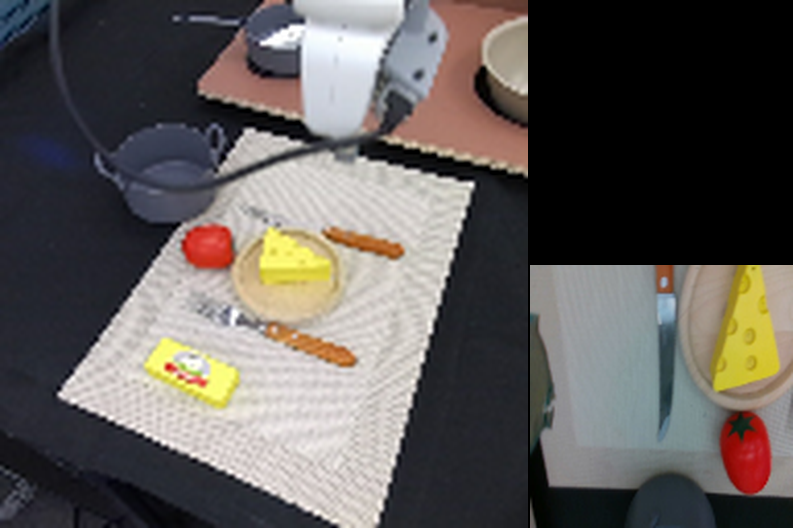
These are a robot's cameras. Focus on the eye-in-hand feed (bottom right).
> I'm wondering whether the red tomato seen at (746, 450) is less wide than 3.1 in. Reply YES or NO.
YES
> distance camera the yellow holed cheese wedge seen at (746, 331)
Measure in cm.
22.2 cm
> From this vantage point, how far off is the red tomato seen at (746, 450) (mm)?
249 mm
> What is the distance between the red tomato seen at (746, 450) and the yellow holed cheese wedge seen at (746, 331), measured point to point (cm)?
8.8 cm
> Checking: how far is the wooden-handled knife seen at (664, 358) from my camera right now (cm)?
25.3 cm
